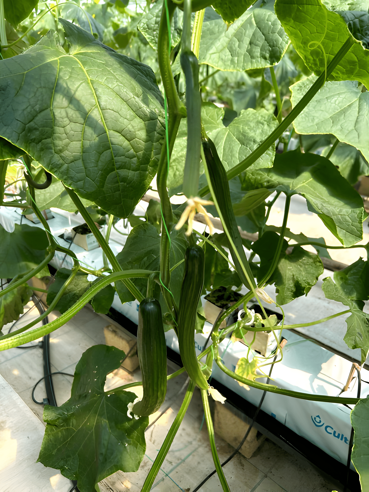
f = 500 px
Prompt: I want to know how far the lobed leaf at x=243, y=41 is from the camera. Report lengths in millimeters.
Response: 903

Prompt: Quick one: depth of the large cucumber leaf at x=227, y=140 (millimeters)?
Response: 948

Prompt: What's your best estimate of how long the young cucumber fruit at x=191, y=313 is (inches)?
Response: 6.7

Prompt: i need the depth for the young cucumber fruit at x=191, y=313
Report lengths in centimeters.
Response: 61.5

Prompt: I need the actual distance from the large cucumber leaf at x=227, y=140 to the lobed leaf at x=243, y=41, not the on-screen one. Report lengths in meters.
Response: 0.175

